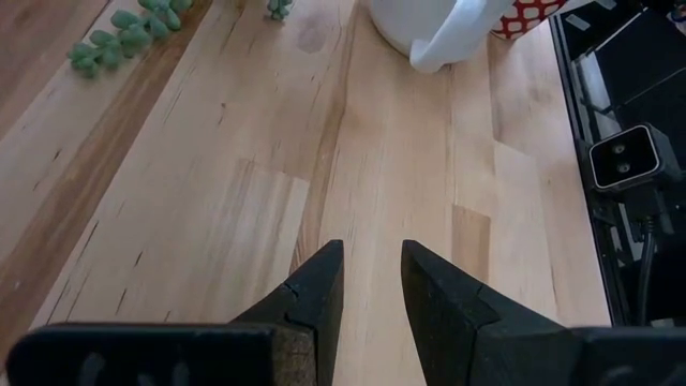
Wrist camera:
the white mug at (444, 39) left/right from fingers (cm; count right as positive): 4.9
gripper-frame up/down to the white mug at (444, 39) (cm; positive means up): 7.3
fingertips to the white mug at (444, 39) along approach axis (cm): 13.1
